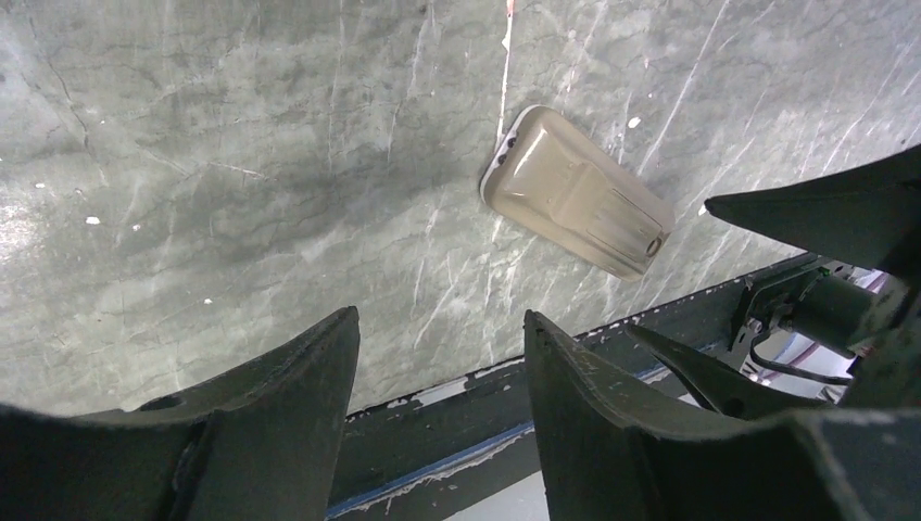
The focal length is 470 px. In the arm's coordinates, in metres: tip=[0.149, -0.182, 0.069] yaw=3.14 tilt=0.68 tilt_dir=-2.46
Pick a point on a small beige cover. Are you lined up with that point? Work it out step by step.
Small beige cover: at (554, 185)
Where the gripper would land if it went straight down: (367, 246)
Offset right in the picture ≈ 0.076 m
Offset up in the picture ≈ 0.022 m
Picture right, in the arm's axes = (cos(yaw), sin(yaw)) = (cos(3.14), sin(3.14)) = (-1.000, 0.002)
Picture up, in the arm's axes = (-sin(yaw), cos(yaw)) = (-0.002, -1.000)
Move = offset right × picture right + offset up × picture up = 0.076 × (-1.000, 0.002) + 0.022 × (-0.002, -1.000) = (-0.076, -0.022) m
Goal = tip + move = (0.149, -0.182) + (-0.076, -0.022) = (0.073, -0.204) m
Length of the move = √((-0.076)² + (-0.022)²) = 0.079 m
Lined up (within 0.02 m)? 0.079 ≥ 0.02, so no
